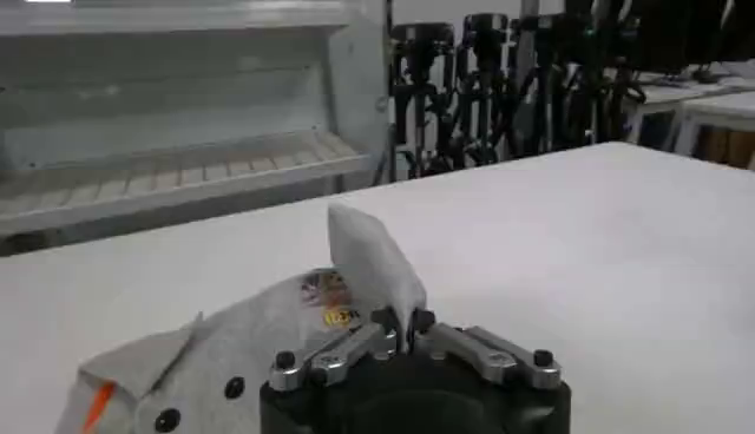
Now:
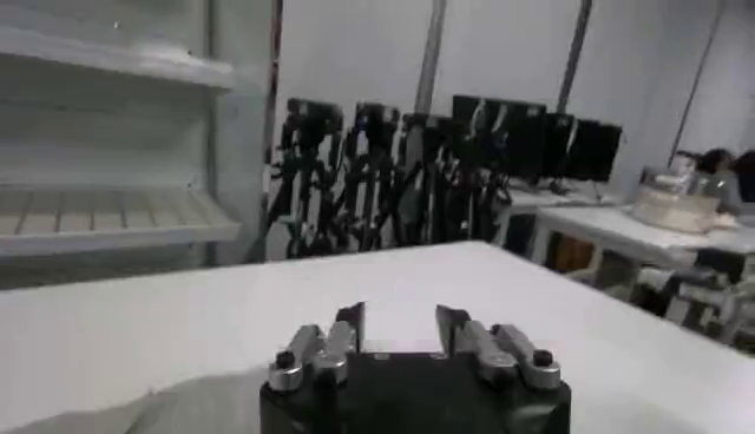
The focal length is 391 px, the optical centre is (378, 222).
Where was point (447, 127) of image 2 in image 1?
[563, 26]
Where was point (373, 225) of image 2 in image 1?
[489, 145]
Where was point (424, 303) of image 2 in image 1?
[566, 204]
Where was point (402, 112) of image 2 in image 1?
[510, 18]
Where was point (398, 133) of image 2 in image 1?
[507, 43]
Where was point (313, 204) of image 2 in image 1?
[430, 130]
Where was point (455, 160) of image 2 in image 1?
[571, 65]
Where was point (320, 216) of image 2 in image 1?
[438, 140]
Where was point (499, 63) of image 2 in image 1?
out of view
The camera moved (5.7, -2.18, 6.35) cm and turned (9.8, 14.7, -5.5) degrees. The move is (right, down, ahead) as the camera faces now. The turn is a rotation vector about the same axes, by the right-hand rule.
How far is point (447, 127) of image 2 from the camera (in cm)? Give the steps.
Same point in image 1: (563, 26)
Lens distortion: small
Without the rotation = (563, 26) rotated by (-9.8, -14.7, 5.5) degrees = (456, 127)
Disparity in x = 456 - 447 = 9 px, too small to triangulate
Estimated depth ~ 144.1 cm
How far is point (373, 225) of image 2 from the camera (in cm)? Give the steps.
Same point in image 1: (489, 145)
Lens distortion: small
Without the rotation = (489, 145) rotated by (-9.8, -14.7, 5.5) degrees = (388, 220)
Disparity in x = 388 - 373 = 15 px
Pixels from centre = 388 - 378 = 10 px
Depth = (focal length * move right - pixels from centre * move ahead) / disparity = (391 * 5.7 - 10 * 6.35) / 15 = (2228.7 - 63.5) / 15 = 2165.2 / 15 = 144.3 cm
